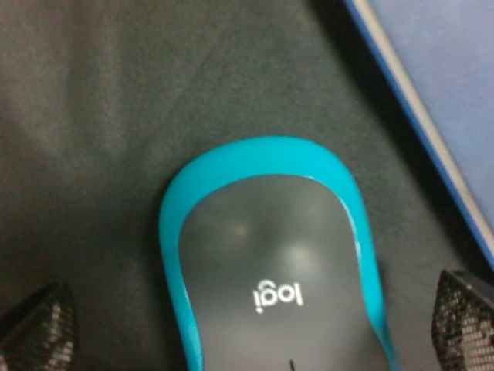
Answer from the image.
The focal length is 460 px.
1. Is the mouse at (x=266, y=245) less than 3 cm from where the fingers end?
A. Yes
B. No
A
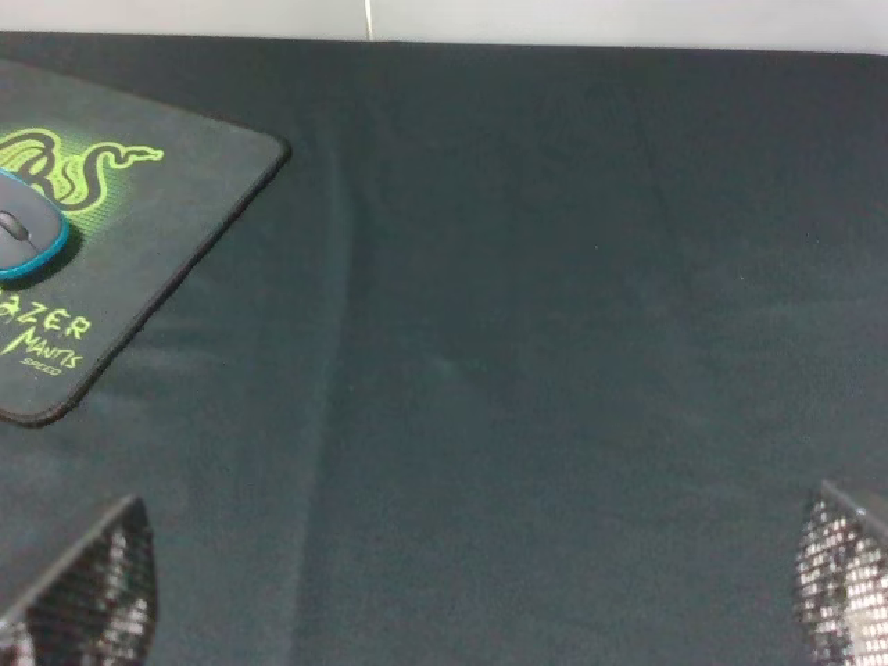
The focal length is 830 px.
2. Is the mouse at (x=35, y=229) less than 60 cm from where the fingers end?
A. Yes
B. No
A
